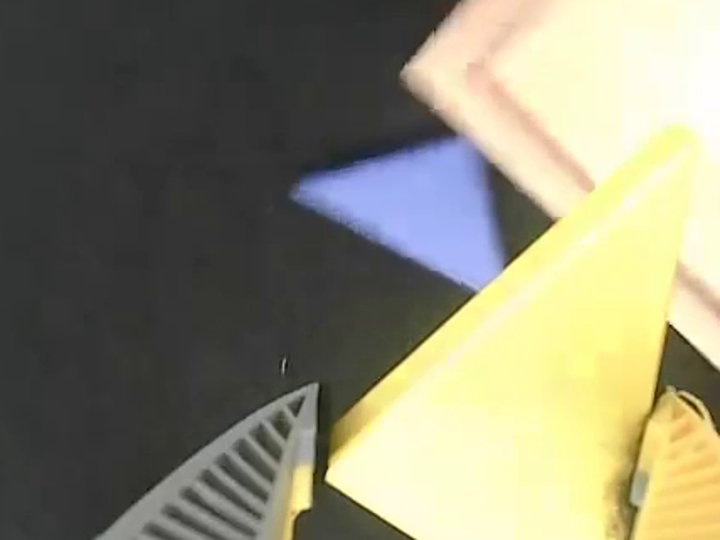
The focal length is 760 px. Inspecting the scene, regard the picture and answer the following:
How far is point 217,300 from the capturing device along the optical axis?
0.228 meters

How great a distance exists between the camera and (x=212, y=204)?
218 mm

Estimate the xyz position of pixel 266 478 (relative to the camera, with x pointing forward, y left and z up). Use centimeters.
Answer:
(10.6, 1.3, -2.9)

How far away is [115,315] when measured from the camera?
0.768 feet

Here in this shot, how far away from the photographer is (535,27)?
0.189m

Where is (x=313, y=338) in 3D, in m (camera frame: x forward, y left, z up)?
(0.228, 0.014, -0.021)

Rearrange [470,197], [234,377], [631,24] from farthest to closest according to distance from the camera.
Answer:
[234,377]
[470,197]
[631,24]

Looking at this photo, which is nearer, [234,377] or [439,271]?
[439,271]

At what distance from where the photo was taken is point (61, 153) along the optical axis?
0.716 feet

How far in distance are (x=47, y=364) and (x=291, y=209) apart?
3.73 inches

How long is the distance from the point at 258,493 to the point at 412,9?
0.442 feet

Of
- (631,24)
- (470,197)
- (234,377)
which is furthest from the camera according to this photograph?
(234,377)

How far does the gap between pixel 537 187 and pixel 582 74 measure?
0.099 ft

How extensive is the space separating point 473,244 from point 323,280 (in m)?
0.045

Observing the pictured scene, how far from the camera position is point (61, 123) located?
0.215 m

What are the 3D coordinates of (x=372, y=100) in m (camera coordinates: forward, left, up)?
(0.202, -0.003, 0.045)

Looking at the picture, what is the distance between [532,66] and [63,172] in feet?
0.432

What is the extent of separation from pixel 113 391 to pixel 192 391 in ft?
0.083

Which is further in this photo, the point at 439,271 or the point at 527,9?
the point at 439,271

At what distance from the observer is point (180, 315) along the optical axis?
0.231m

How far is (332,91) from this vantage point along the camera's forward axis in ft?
0.665

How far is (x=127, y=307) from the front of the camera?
9.16 inches

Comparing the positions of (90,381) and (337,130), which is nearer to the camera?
(337,130)
